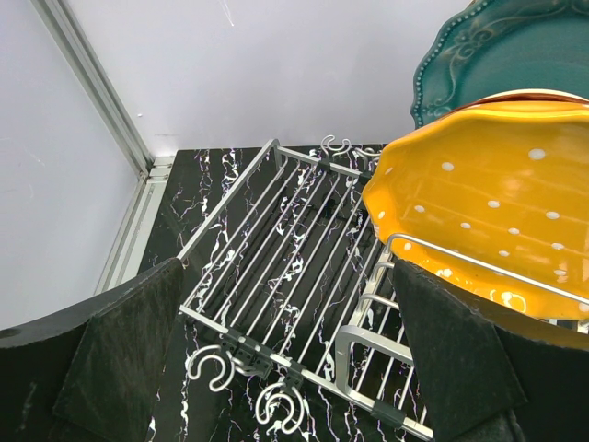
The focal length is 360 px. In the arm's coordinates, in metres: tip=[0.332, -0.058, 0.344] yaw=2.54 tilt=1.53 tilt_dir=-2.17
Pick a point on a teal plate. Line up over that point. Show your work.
Teal plate: pixel (502, 45)
Where the gripper would land: (313, 418)
Error right in the picture: about 0.155 m
Error up in the picture: about 0.193 m
Picture right, in the arm's axes = (cos(yaw), sin(yaw)) = (cos(2.54), sin(2.54)) = (-0.824, 0.566)
Picture up, in the arm's axes = (-sin(yaw), cos(yaw)) = (-0.566, -0.824)
Move = error right * picture right + error up * picture up = 0.155 * (-0.824, 0.566) + 0.193 * (-0.566, -0.824) = (-0.237, -0.071) m
New position = tip + move = (0.332, -0.058) + (-0.237, -0.071) = (0.095, -0.129) m
Length of the move = sqrt((-0.237)^2 + (-0.071)^2) = 0.247 m
Lined up before moving (within 0.02 m)? 0.247 >= 0.02, so no
